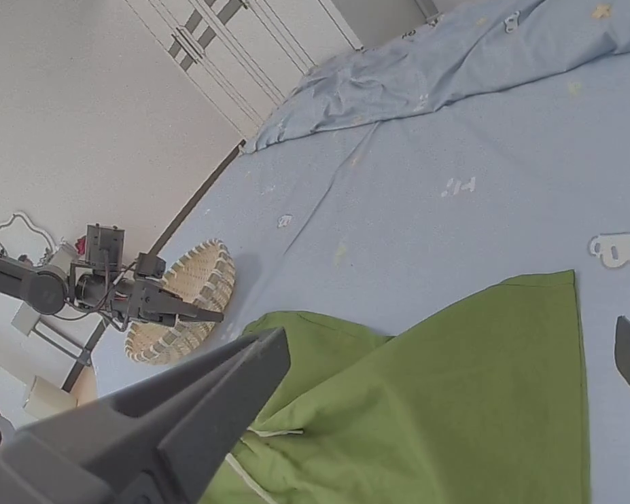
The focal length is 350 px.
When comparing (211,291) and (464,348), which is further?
(211,291)

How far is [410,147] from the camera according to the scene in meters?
0.572

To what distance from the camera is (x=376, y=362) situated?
0.293 metres

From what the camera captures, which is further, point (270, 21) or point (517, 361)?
point (270, 21)

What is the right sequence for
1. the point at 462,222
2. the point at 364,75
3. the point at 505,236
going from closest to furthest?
1. the point at 505,236
2. the point at 462,222
3. the point at 364,75

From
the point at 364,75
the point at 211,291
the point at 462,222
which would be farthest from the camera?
the point at 364,75

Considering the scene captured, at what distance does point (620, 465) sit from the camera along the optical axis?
16.1 cm

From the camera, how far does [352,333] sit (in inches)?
15.57

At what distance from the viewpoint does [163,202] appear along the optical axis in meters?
3.493

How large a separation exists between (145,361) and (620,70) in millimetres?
876

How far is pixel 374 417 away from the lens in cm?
28.9

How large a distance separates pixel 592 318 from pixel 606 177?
15.4 cm

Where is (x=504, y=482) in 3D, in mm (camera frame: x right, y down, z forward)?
(109, 161, 198)

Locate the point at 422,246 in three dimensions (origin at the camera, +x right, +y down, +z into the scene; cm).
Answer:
(12.7, -0.4, 41.5)

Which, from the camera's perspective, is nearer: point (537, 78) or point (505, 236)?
point (505, 236)

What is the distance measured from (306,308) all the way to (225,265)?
0.749 feet

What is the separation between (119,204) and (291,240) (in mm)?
3155

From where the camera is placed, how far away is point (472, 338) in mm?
281

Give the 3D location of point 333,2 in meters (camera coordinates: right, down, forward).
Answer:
(0.011, -0.937, 1.153)

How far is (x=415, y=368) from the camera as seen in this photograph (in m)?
0.273

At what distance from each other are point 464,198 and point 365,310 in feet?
0.603

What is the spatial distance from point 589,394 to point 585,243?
0.442 ft

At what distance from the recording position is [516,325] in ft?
0.864
